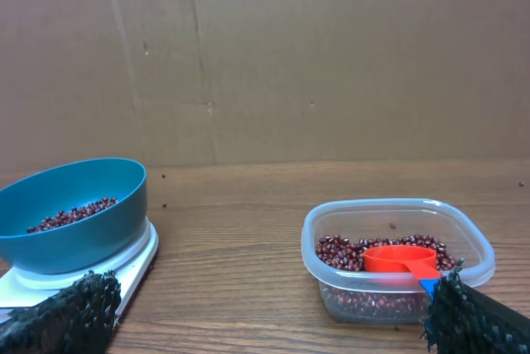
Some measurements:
[request] Is the scoop at column 413, row 264 leftward or rightward of the gripper?
[reply] Right for the scoop at column 413, row 264.
[request] How far do I need to slide sideways to line up with the bowl at column 58, row 250? Measure in centimeters.
[reply] Should be 20.2cm to the left.
[request] In a straight line, how far is the white scale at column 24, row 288 from the fingertips? Measure in centimeters.
[reply] Around 36.0cm, I'd say.
[request] Estimate depth: the bowl at column 58, row 250. Measure in centimeters.
[reply] Depth: 29.3cm.
